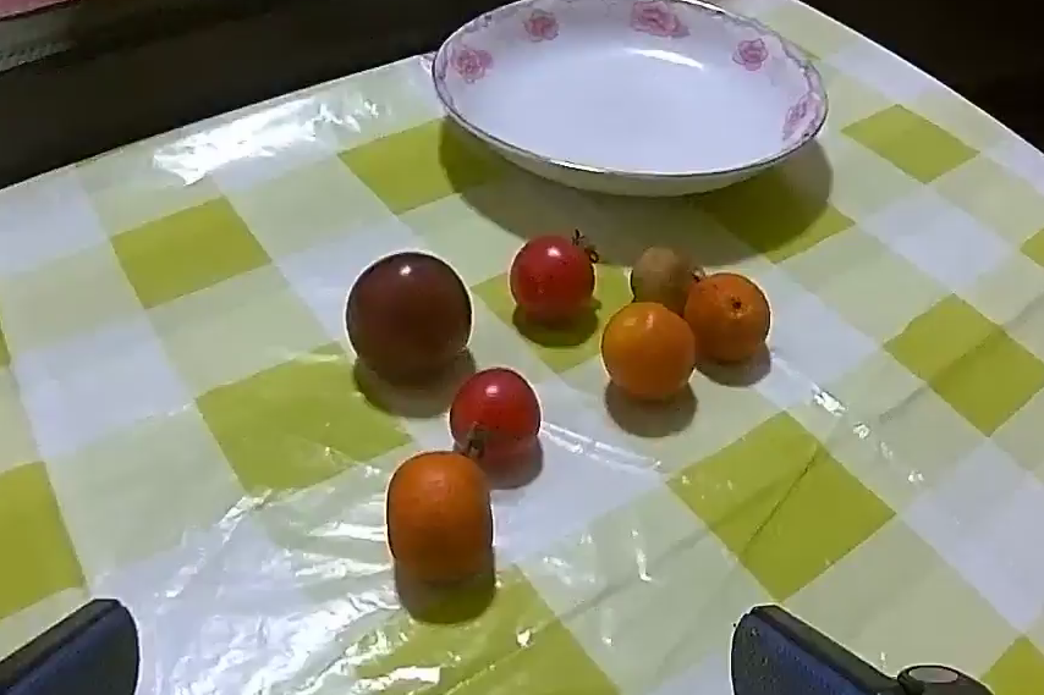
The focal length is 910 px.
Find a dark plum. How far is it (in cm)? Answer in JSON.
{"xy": [407, 316], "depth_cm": 29.6}
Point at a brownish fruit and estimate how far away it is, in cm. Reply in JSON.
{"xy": [663, 274], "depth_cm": 32.2}
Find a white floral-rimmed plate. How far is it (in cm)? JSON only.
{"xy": [781, 89], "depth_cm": 40.7}
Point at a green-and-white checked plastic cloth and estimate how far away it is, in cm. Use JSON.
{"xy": [977, 433], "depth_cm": 28.3}
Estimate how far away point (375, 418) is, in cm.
30.4
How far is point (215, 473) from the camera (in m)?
0.288
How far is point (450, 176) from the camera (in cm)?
40.6
